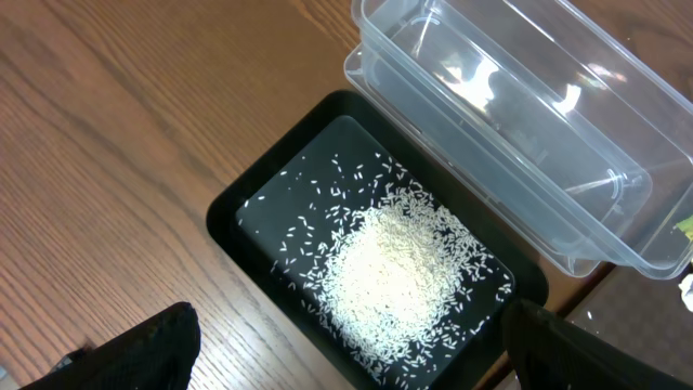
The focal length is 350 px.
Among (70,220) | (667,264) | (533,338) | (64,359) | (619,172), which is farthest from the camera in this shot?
(619,172)

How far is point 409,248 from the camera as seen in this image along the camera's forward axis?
342 millimetres

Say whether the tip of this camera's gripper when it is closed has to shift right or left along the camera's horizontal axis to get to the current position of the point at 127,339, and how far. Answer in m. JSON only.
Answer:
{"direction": "left", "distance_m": 0.044}

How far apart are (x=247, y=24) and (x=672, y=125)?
0.406 metres

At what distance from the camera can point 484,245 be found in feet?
1.140

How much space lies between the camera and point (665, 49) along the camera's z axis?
1.292ft

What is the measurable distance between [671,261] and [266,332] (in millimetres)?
330

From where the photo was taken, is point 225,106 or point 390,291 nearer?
point 390,291

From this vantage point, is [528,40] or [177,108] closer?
[528,40]

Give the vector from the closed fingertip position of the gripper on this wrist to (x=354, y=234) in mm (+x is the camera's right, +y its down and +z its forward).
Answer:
(6, 4, 247)

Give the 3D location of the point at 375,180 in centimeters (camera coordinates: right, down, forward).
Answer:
(2.6, -1.5, 35.2)

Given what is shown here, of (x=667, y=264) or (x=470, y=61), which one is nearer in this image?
(x=667, y=264)

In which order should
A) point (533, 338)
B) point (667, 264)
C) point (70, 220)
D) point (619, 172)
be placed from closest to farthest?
point (533, 338)
point (667, 264)
point (70, 220)
point (619, 172)

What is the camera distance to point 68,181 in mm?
340

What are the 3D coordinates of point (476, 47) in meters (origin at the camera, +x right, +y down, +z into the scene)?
(0.136, -0.158, 0.372)

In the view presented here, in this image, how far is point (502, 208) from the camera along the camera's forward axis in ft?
1.131

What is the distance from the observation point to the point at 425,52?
37.5cm

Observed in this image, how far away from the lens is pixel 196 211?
340mm

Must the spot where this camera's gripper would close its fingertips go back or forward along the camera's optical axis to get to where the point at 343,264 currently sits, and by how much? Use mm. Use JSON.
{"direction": "forward", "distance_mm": 241}

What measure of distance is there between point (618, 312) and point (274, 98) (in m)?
0.405

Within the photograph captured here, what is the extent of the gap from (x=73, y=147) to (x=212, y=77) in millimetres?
154

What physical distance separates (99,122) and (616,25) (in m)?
0.572

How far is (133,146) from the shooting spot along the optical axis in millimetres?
348

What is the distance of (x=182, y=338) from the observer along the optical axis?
0.087m

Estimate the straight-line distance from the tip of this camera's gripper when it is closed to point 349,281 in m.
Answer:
0.244

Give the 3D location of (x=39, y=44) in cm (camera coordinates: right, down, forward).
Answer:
(-32.3, -15.7, 36.3)

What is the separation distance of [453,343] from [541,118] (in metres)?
0.247
